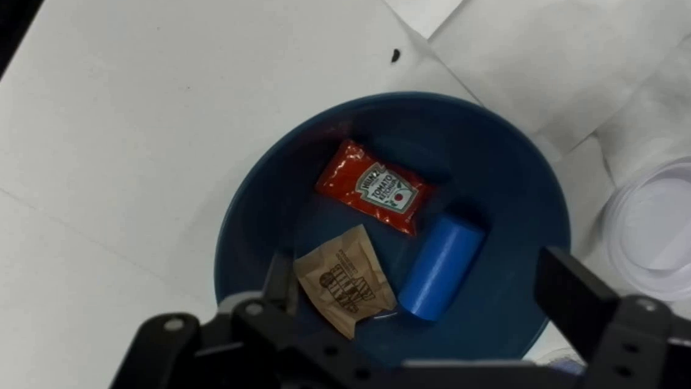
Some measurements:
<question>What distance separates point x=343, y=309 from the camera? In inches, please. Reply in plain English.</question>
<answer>Looking through the camera, point x=343, y=309 is about 10.9 inches away.</answer>
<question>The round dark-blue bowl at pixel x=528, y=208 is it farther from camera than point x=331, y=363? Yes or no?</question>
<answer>yes</answer>
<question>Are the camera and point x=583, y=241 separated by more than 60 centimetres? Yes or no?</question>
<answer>no</answer>
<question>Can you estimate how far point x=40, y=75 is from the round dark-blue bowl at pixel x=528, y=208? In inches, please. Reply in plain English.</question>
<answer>The direct distance between the round dark-blue bowl at pixel x=528, y=208 and point x=40, y=75 works out to 10.4 inches.</answer>
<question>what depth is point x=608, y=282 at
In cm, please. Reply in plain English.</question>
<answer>The camera is separated from point x=608, y=282 by 31.0 centimetres.</answer>
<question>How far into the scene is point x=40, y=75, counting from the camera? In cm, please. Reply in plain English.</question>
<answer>The camera sees point x=40, y=75 at a depth of 23.1 centimetres.</answer>
